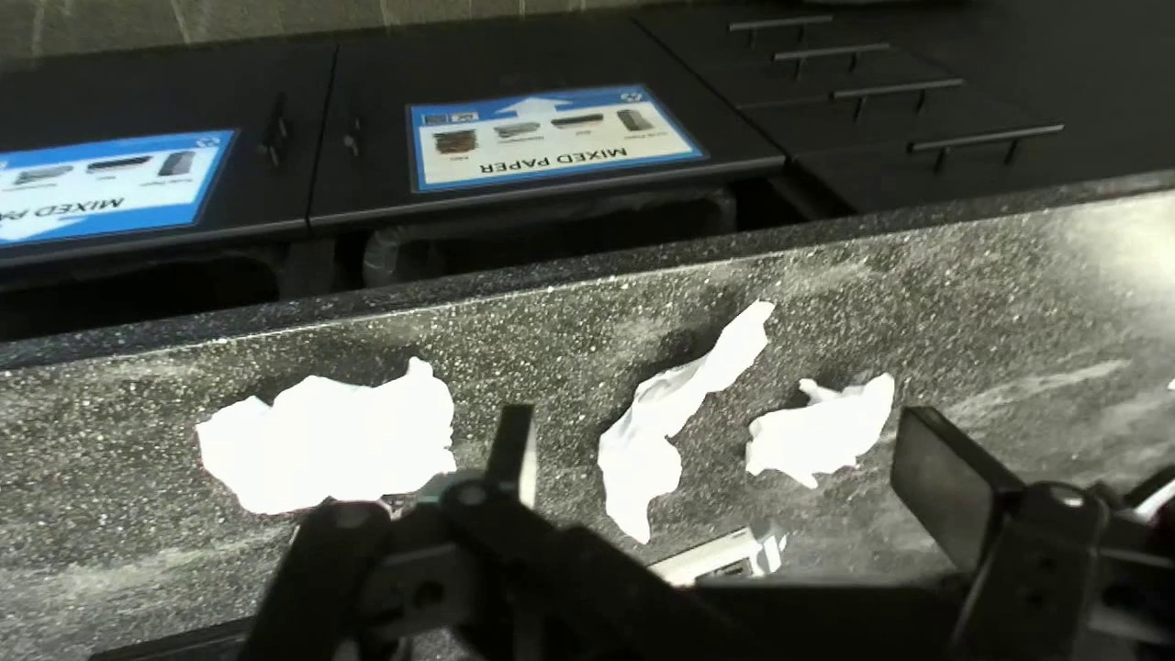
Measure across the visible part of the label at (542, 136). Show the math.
Real size ≈ 27.7 cm
Opposite edges: (415, 149), (675, 123)
Apparent size = √((675 − 415)² + (149 − 123)²) = 261 px
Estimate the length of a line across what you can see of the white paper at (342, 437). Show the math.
Real size ≈ 17.7 cm
Opposite edges: (203, 462), (452, 419)
Apparent size = √((452 − 203)² + (462 − 419)²) = 253 px
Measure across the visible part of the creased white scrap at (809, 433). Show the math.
Real size ≈ 11.9 cm
Opposite edges: (752, 437), (882, 428)
Apparent size = √((882 − 752)² + (437 − 428)²) = 130 px
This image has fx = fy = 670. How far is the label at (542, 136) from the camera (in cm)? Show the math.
Distance from the camera = focal length × real size ÷ apparent size = 670 × 27.7 ÷ 261 = 71.1 cm
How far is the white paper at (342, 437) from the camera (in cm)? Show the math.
Distance from the camera = focal length × real size ÷ apparent size = 670 × 17.7 ÷ 253 = 46.9 cm
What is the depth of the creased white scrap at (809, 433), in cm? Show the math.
Distance from the camera = focal length × real size ÷ apparent size = 670 × 11.9 ÷ 130 = 61.3 cm
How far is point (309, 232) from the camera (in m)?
0.59
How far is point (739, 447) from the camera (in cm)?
62.9
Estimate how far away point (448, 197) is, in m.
0.61
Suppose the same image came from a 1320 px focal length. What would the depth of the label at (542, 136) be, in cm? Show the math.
Distance from the camera = focal length × real size ÷ apparent size = 1320 × 27.7 ÷ 261 = 140.1 cm
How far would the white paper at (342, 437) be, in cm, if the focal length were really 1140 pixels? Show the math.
Distance from the camera = focal length × real size ÷ apparent size = 1140 × 17.7 ÷ 253 = 79.8 cm
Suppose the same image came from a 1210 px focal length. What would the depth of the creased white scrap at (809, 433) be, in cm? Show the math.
Distance from the camera = focal length × real size ÷ apparent size = 1210 × 11.9 ÷ 130 = 110.8 cm
